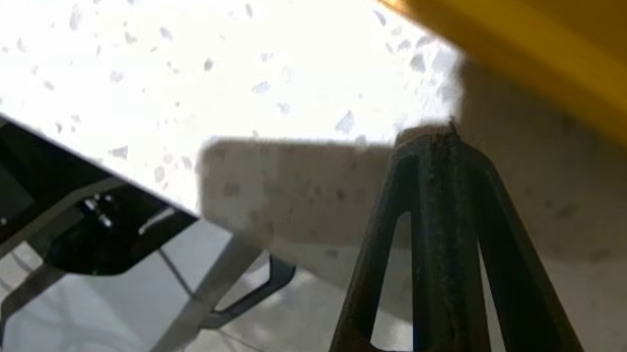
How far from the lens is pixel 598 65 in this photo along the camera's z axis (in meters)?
0.125

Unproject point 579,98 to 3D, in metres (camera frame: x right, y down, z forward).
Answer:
(0.051, -0.015, 0.121)

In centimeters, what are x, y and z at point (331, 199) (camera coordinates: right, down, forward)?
(0.4, 0.5, 14.6)

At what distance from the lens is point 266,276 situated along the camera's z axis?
0.897 metres

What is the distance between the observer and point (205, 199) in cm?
15.1

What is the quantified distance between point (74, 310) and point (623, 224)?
834mm

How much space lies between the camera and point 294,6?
13.5 cm

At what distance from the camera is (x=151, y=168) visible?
0.151 metres

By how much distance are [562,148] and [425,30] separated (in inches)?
1.57

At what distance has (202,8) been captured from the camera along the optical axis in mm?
138

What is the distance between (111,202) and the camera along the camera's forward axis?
82.7cm

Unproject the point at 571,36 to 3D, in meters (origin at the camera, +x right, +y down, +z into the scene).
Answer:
(0.052, -0.028, 0.127)

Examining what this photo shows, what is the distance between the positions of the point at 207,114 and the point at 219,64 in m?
0.011

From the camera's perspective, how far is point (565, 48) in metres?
0.124

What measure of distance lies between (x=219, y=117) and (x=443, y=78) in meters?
0.049

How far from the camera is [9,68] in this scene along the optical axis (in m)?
0.148

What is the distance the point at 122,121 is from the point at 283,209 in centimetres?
4.0
